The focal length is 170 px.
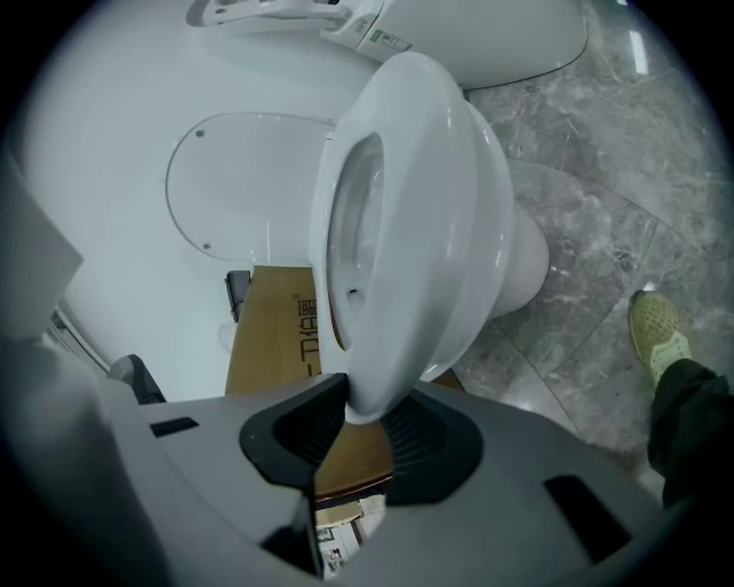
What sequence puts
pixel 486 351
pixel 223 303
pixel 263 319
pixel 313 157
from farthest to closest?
pixel 223 303, pixel 263 319, pixel 486 351, pixel 313 157

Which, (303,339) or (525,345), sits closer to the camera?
(525,345)

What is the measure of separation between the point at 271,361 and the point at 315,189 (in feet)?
1.450

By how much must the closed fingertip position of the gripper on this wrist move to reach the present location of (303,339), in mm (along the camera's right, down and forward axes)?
(-182, 92, 378)

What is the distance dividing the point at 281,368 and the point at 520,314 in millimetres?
616

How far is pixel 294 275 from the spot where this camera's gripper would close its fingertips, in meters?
0.674

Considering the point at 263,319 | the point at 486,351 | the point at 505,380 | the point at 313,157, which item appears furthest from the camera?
the point at 263,319

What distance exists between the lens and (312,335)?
503 millimetres

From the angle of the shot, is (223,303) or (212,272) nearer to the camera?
(212,272)

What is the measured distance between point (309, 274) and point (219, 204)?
449mm

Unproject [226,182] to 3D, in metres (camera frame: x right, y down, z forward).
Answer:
(-0.314, -0.240, 0.285)

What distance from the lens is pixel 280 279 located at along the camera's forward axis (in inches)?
25.97

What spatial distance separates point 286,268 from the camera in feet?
2.356

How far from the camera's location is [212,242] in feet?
1.159

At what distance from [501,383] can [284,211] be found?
0.711 metres

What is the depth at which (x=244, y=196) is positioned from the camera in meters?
0.318

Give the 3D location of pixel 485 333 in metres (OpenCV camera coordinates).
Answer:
(0.334, 0.120, 0.429)

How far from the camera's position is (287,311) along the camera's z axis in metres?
0.551

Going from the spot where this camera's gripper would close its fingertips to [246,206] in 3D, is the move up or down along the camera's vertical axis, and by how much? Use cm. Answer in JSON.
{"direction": "up", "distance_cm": 24.9}

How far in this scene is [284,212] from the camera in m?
0.370

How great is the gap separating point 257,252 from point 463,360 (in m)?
0.686

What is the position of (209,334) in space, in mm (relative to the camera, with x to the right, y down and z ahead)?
(-993, 274, 849)

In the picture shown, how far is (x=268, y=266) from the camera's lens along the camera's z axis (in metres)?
0.700

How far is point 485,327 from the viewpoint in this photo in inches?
16.93

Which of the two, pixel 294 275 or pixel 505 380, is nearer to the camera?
pixel 505 380

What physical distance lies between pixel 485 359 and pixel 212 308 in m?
1.238

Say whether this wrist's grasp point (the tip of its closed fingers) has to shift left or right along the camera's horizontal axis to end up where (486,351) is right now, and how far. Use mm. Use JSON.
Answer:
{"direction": "right", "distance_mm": 346}
